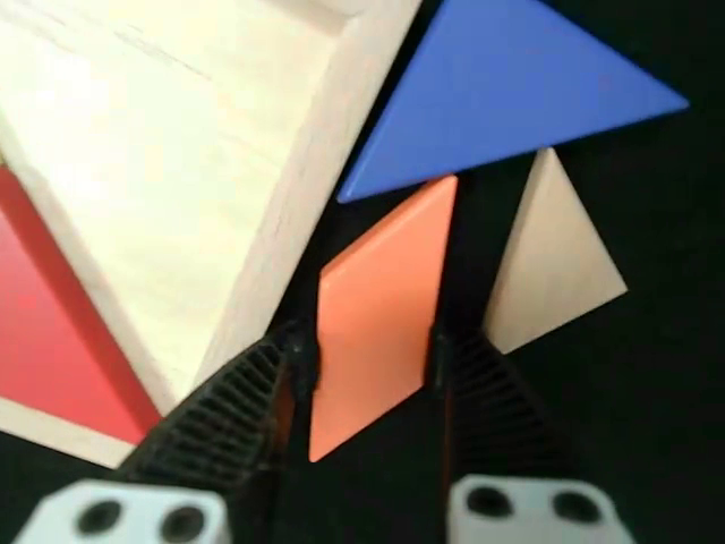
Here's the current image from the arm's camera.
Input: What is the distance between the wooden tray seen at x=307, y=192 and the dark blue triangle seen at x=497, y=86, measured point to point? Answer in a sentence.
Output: The real-world distance between the wooden tray seen at x=307, y=192 and the dark blue triangle seen at x=497, y=86 is approximately 4.1 centimeters.
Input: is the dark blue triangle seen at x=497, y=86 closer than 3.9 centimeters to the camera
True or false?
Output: False.
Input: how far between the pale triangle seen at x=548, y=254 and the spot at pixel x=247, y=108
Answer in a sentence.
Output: The actual distance between the pale triangle seen at x=548, y=254 and the spot at pixel x=247, y=108 is close to 6.9 centimeters.
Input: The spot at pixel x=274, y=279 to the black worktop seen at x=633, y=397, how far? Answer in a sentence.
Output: The actual distance between the spot at pixel x=274, y=279 and the black worktop seen at x=633, y=397 is close to 9.3 centimeters.
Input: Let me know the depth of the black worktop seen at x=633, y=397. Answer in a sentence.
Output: From where the picture was taken, the black worktop seen at x=633, y=397 is about 12.8 centimeters away.
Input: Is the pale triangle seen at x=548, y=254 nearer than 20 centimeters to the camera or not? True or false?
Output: True.
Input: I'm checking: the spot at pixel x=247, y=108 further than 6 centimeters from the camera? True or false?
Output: True.
